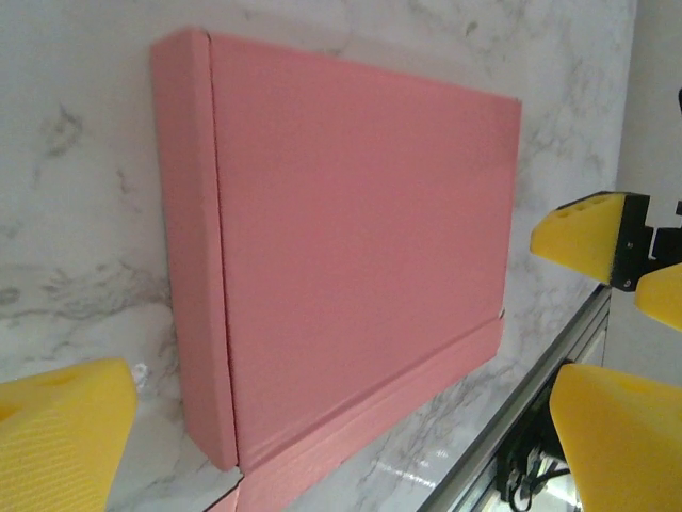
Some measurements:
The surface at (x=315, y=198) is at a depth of 5 inches.
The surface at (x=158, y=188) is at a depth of 5 inches.
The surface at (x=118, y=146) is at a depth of 5 inches.
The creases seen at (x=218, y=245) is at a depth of 5 inches.
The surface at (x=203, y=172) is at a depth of 4 inches.
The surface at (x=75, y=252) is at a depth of 5 inches.
